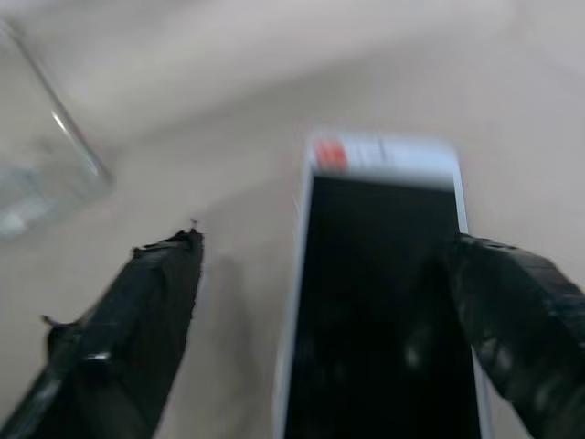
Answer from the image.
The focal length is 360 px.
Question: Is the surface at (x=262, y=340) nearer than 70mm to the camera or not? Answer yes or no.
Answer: no

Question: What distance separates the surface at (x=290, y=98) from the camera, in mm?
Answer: ~144mm

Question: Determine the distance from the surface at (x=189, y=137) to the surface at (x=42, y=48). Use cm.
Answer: ~9.0cm

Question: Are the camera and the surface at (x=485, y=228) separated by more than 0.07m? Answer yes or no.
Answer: yes

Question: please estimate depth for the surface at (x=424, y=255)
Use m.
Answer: ~0.103m

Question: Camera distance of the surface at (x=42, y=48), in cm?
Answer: ~15.9cm

